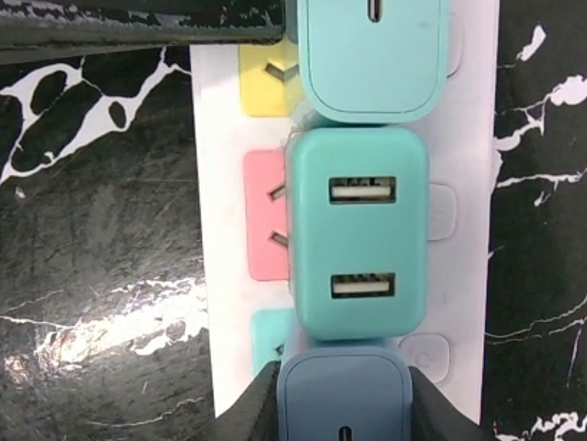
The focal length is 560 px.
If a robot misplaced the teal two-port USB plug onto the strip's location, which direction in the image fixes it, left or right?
left
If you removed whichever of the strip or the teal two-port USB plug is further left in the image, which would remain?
the strip
